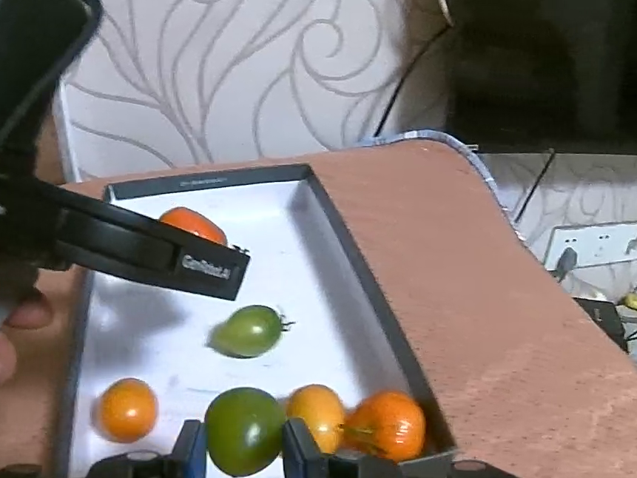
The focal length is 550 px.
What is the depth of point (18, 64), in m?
0.118
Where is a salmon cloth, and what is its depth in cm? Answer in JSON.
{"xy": [528, 376], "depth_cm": 29.9}
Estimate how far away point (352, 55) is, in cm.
61.5
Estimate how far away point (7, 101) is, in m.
0.120
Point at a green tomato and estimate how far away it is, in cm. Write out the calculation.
Position in the image: (243, 432)
Opposite edges: (244, 387), (244, 476)
Size in the image = 476 - 387 = 89 px
Actual size ≈ 2.4 cm
Depth = focal length * actual size / size in the image = 550 * 2.4 / 89 = 14.8 cm
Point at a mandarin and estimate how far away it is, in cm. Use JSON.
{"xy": [391, 425], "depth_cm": 23.5}
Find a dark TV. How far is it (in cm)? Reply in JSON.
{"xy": [624, 7], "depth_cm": 51.0}
